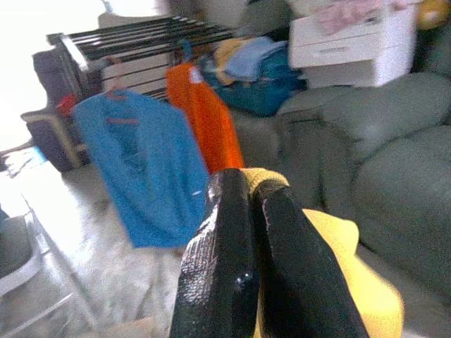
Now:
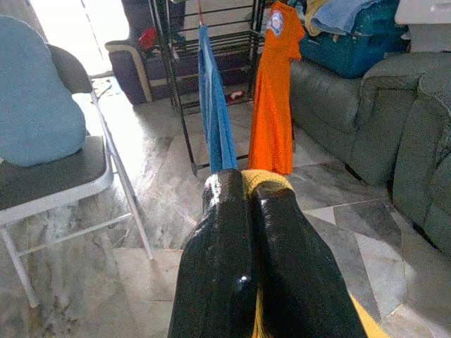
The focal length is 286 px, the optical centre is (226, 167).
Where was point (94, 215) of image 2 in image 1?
[25, 308]
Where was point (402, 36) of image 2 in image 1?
[298, 78]
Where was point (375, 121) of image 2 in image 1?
[295, 150]
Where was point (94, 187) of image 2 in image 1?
[21, 276]
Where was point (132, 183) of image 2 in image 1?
[69, 259]
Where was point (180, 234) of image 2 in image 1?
[133, 303]
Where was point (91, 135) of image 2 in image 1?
[10, 217]
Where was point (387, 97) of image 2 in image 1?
[300, 128]
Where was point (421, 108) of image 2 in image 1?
[328, 134]
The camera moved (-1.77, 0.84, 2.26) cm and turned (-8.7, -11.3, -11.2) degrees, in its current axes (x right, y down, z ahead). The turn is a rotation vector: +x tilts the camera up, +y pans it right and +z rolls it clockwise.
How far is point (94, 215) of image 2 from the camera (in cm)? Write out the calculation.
In image 1: (25, 308)
Lens distortion: small
With the camera's turn undone = (25, 308) rotated by (8.7, 11.3, 11.2) degrees = (91, 216)
Shift in x = 91 - 94 = -3 px, too small to triangulate
Depth ≈ 115.7 cm
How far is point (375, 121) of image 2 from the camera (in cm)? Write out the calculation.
In image 1: (295, 150)
Lens distortion: small
With the camera's turn undone = (295, 150) rotated by (8.7, 11.3, 11.2) degrees = (367, 124)
Shift in x = 367 - 375 = -8 px, too small to triangulate
Depth ≈ 99.0 cm
